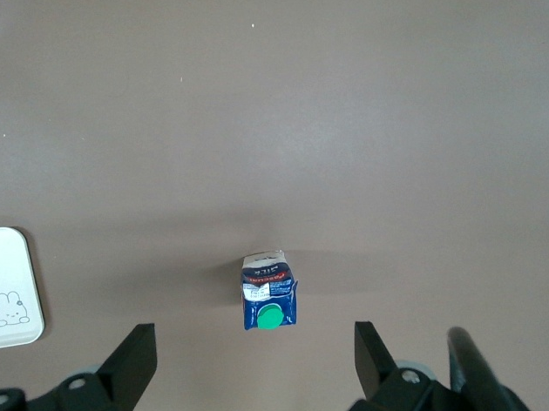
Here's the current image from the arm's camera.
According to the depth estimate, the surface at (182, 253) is 0.623 m from the camera.
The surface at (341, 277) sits 0.635 m from the camera.
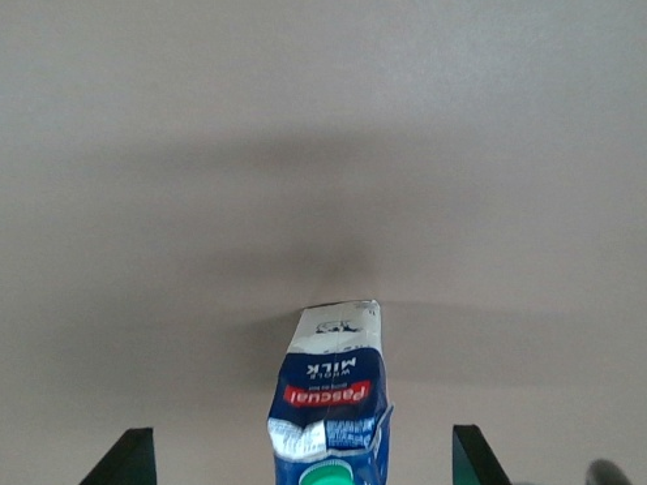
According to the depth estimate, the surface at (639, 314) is 0.448 m from the camera.
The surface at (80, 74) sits 0.449 m from the camera.
